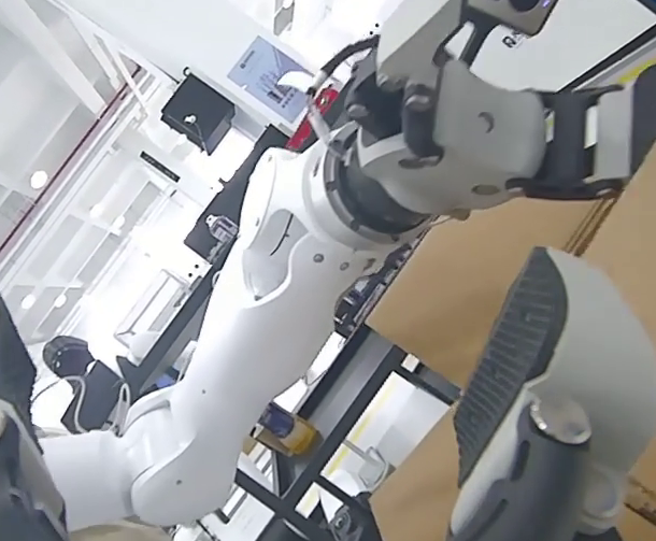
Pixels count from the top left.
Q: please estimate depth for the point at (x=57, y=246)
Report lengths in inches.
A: 227.1
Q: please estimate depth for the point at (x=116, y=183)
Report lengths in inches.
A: 229.2
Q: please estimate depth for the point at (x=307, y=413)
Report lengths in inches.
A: 44.1
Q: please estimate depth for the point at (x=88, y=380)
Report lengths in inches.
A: 60.4
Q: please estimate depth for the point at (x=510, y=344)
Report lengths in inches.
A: 3.7
